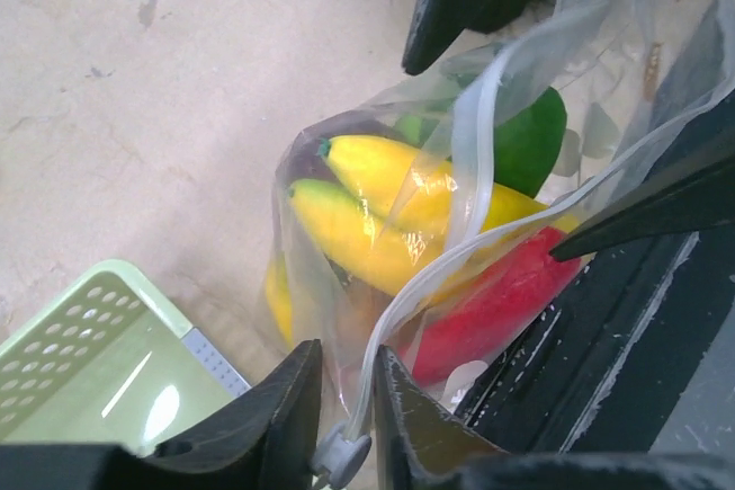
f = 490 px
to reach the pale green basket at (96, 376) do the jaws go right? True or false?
false
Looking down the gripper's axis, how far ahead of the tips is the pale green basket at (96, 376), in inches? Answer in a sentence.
The forward distance from the fingertips along the gripper's axis to the pale green basket at (96, 376) is 3.5 inches.
